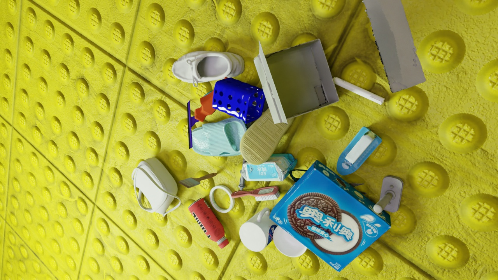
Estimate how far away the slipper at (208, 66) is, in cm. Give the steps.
Opposite edges: (173, 74), (242, 57)
Real size across the line of sight ≈ 21.0 cm
Size in the image = √((242 − 173)² + (74 − 57)²) = 71 px
Focal length ≈ 360 px
Depth = focal length × real size ÷ size in the image = 360 × 21.0 ÷ 71 = 106.5 cm
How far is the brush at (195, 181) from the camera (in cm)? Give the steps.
Opposite edges: (179, 183), (217, 173)
Real size across the line of sight ≈ 12.1 cm
Size in the image = √((217 − 179)² + (183 − 173)²) = 39 px
Depth = focal length × real size ÷ size in the image = 360 × 12.1 ÷ 39 = 111.7 cm
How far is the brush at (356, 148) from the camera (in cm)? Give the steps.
Opposite edges: (373, 132), (339, 173)
Real size across the line of sight ≈ 13.0 cm
Size in the image = √((373 − 339)² + (173 − 132)²) = 53 px
Depth = focal length × real size ÷ size in the image = 360 × 13.0 ÷ 53 = 88.3 cm
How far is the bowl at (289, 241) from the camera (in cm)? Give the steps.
Opposite edges: (274, 230), (302, 254)
Real size across the line of sight ≈ 10.7 cm
Size in the image = √((302 − 274)² + (254 − 230)²) = 37 px
Depth = focal length × real size ÷ size in the image = 360 × 10.7 ÷ 37 = 104.1 cm
